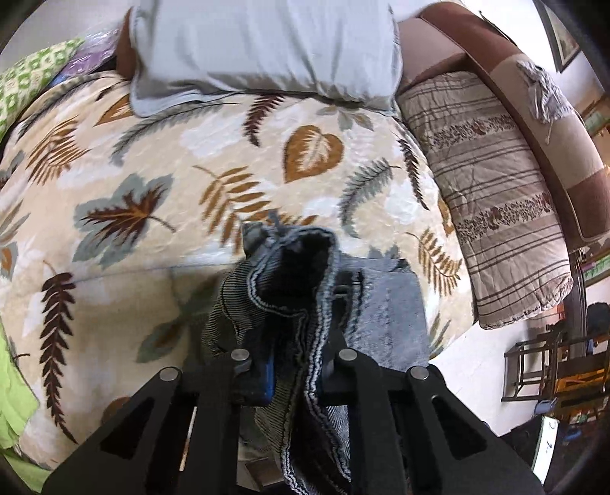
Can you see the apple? Nope.
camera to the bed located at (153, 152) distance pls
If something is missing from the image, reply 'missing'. Approximately 28.2 cm.
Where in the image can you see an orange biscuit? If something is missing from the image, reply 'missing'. missing
